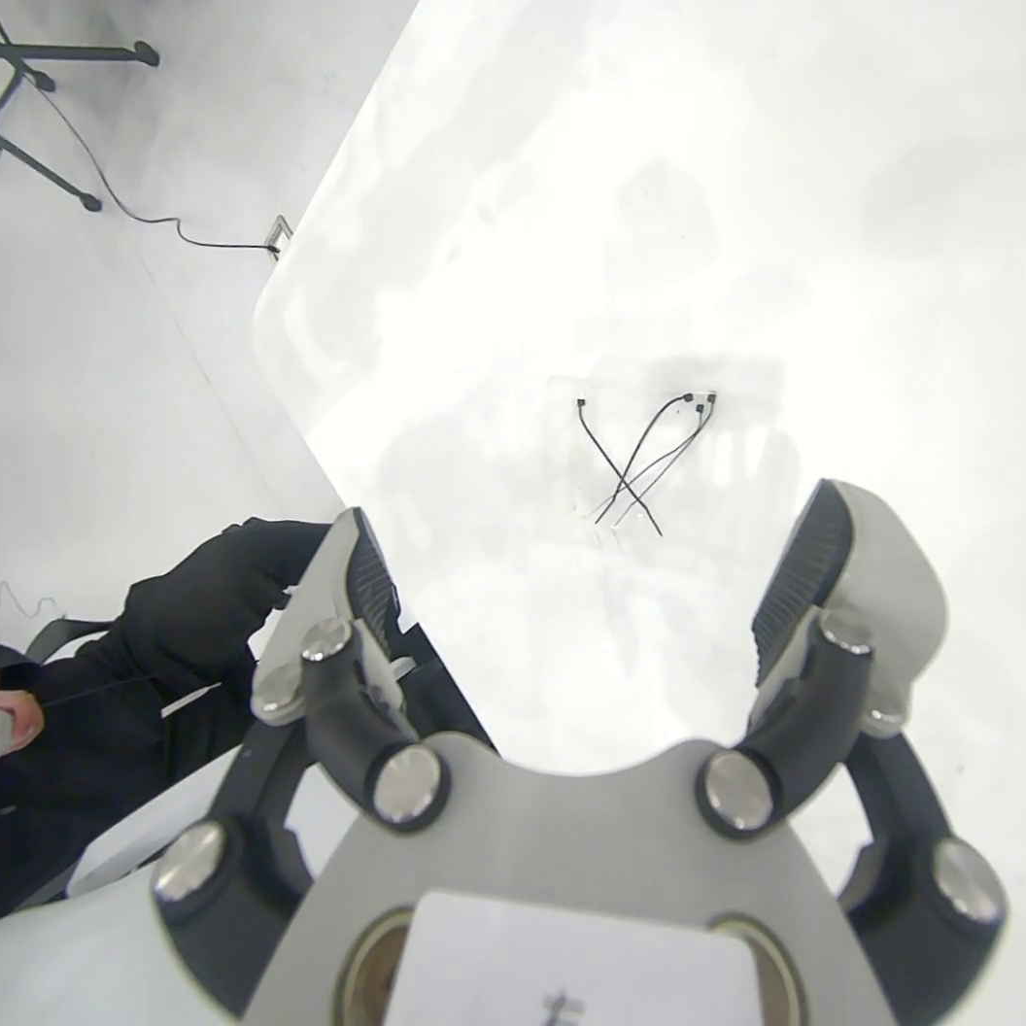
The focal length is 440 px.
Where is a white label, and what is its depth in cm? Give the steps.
Location: (481, 960)
Opposite edges: (402, 958), (752, 958)
Apparent size = 752 - 402 = 350 px
Real size ~ 3.4 cm
Depth = focal length * real size / apparent size = 440 * 3.4 / 350 = 4.3 cm
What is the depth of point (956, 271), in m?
0.186
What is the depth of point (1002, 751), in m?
0.202
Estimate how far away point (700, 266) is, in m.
0.226
